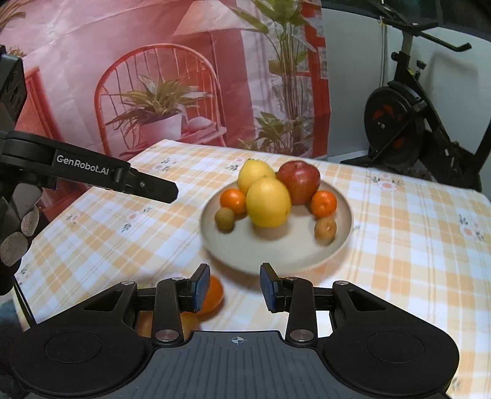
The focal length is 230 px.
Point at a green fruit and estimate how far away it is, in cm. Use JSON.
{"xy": [226, 216], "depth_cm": 29.5}
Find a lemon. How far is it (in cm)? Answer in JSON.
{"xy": [268, 203], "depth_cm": 26.2}
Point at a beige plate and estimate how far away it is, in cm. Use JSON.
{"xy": [290, 247], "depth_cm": 26.4}
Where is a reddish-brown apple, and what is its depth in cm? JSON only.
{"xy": [300, 176], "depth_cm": 28.4}
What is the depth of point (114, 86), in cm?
53.4
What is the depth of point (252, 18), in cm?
56.0
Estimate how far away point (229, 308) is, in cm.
22.0
